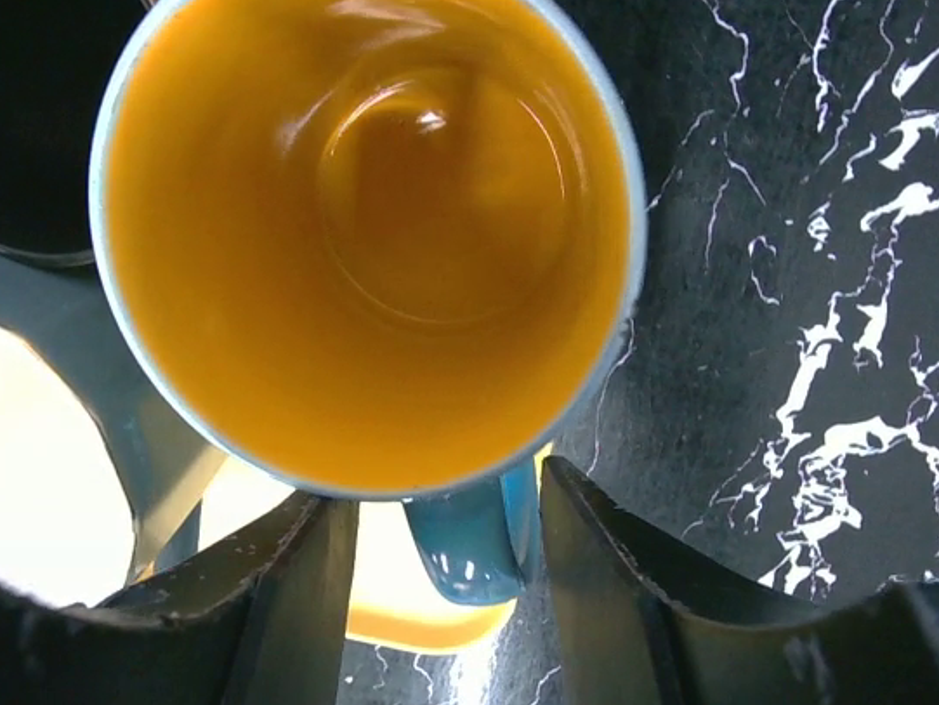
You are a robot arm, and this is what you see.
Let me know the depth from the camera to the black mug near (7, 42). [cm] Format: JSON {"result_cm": 14.5}
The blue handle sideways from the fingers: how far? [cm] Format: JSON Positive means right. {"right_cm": 0.6}
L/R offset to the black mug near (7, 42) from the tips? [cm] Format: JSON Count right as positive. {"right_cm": -9.5}
